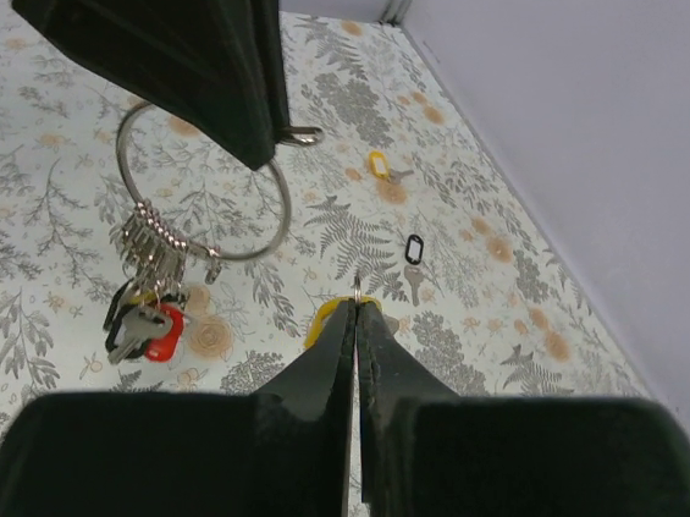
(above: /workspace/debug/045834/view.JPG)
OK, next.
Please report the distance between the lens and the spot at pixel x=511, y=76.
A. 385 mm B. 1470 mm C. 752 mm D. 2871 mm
C
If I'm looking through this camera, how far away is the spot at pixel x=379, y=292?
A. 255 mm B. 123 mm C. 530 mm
C
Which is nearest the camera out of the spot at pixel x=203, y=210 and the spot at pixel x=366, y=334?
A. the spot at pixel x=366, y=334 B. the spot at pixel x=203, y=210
A
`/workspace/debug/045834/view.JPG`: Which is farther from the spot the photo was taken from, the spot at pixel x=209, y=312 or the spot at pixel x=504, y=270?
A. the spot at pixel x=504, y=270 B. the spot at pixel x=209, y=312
A
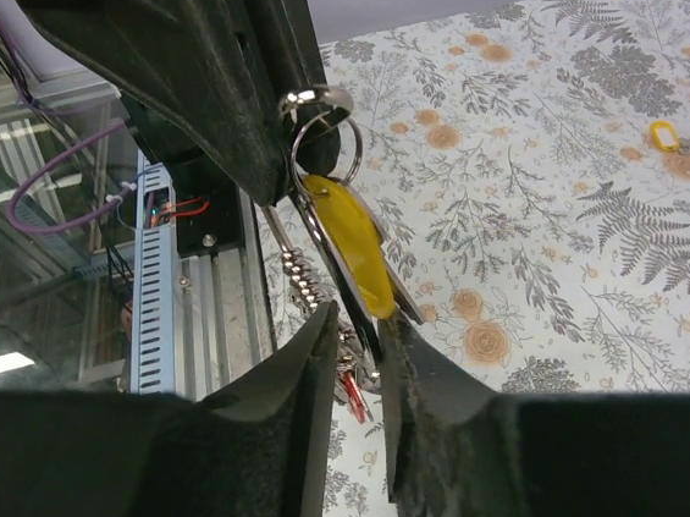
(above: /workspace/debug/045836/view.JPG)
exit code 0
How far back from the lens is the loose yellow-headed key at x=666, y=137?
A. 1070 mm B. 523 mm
B
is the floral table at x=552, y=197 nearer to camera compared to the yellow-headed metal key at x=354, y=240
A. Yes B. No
B
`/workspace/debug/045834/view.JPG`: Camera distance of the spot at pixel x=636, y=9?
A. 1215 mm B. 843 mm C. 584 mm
C
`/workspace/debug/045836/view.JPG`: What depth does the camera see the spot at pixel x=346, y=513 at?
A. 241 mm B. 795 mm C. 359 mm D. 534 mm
C
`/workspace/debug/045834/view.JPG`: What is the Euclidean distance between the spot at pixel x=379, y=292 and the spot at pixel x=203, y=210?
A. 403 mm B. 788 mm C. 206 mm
C
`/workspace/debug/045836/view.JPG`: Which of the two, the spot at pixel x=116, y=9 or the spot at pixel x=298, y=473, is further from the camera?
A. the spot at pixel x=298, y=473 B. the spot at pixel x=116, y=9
B
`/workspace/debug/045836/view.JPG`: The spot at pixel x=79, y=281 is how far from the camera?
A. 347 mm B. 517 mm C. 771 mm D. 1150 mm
B
